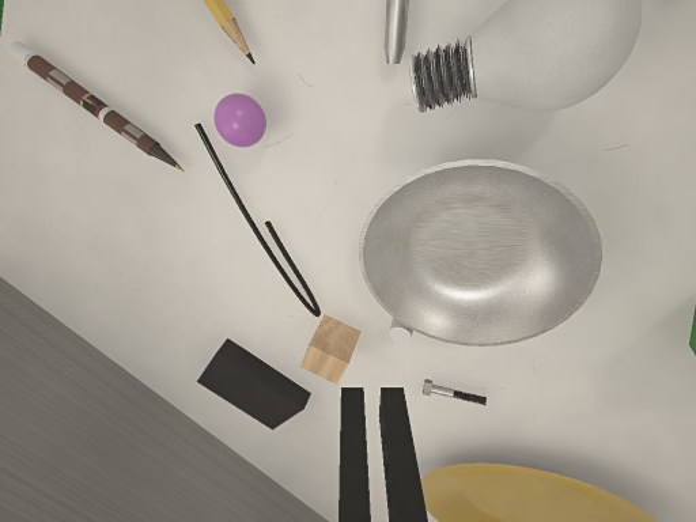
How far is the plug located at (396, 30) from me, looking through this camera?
0.160 metres
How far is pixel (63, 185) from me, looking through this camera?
0.319 metres
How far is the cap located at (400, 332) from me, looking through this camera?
0.259 metres
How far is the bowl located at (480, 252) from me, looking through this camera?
0.221 metres
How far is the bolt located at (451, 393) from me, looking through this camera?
0.308 metres
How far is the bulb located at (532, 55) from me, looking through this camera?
0.120 metres
